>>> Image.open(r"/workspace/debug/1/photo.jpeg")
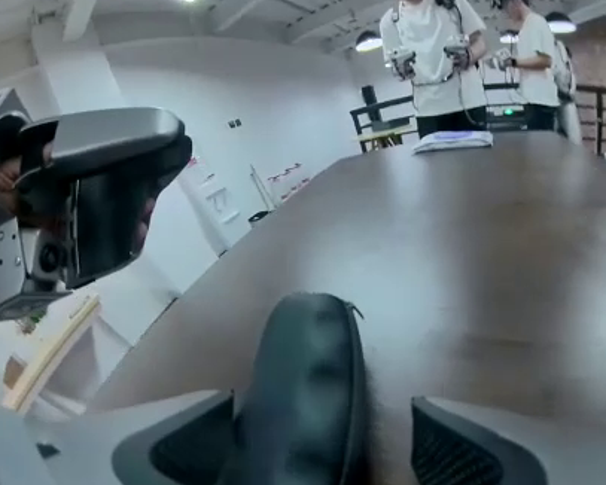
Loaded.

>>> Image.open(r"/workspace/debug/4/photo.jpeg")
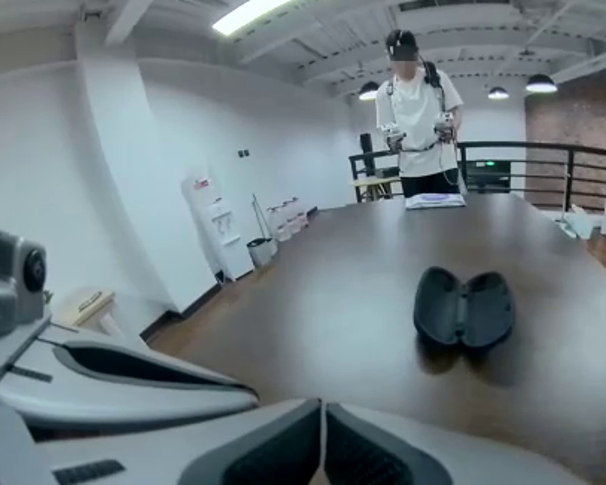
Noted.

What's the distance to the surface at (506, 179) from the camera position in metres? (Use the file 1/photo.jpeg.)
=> Roughly 0.288 m
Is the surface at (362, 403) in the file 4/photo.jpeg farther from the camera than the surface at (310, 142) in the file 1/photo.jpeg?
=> No
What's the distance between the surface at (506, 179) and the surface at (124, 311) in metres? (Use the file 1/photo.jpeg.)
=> Roughly 2.499 m
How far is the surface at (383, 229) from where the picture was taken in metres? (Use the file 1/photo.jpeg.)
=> Roughly 0.292 m
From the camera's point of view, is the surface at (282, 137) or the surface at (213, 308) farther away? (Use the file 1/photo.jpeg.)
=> The surface at (282, 137)
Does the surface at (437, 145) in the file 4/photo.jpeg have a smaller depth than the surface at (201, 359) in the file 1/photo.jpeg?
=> No
